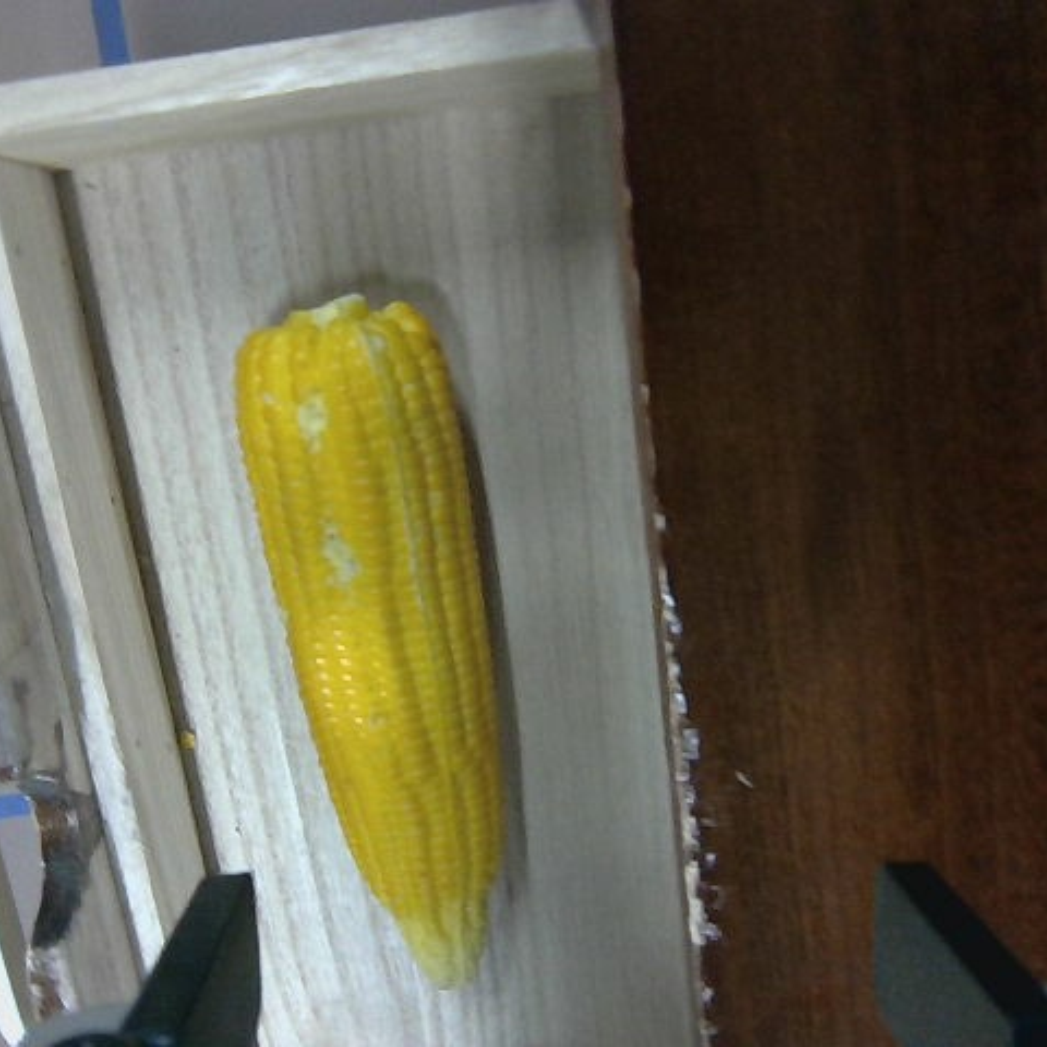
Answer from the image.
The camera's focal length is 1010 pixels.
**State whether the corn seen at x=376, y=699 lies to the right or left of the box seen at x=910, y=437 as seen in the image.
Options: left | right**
left

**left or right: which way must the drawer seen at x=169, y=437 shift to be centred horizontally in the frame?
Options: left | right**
right

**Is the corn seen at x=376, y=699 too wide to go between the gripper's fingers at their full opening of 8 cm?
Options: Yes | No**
No

